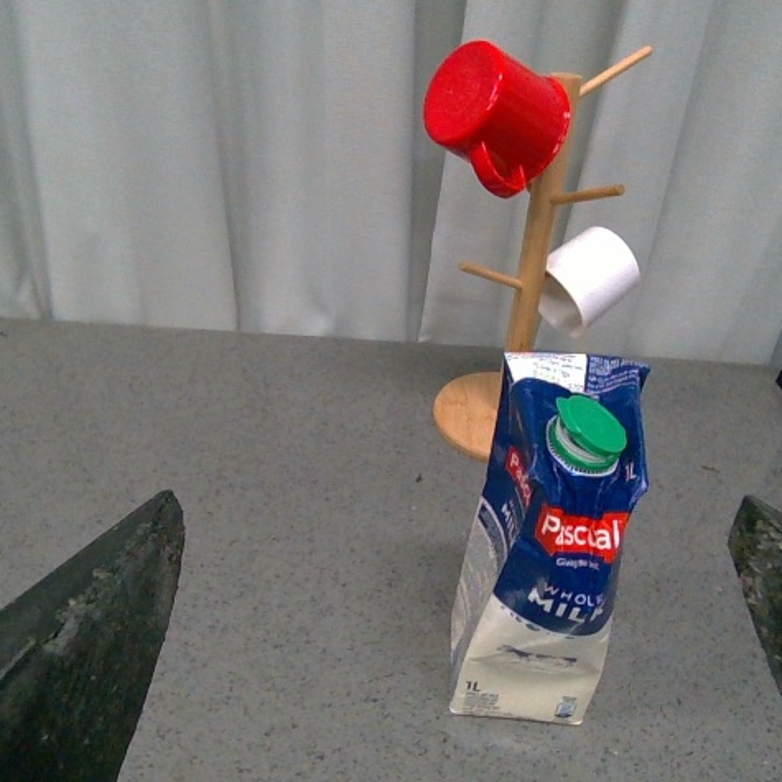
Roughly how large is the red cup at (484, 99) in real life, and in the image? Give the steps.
True size ≈ 9.3 cm
Edge pixels: (443, 61), (550, 161)
Apparent size = √((550 - 443)² + (161 - 61)²) = 146 px
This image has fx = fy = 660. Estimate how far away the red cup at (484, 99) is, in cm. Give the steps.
Distance = focal length × true size / apparent size = 660 × 9.3 / 146 = 42.0 cm
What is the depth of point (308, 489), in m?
0.51
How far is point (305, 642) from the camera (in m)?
0.40
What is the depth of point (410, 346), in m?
0.71
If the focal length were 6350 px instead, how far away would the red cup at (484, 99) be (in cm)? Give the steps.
Distance = focal length × true size / apparent size = 6350 × 9.3 / 146 = 404.5 cm
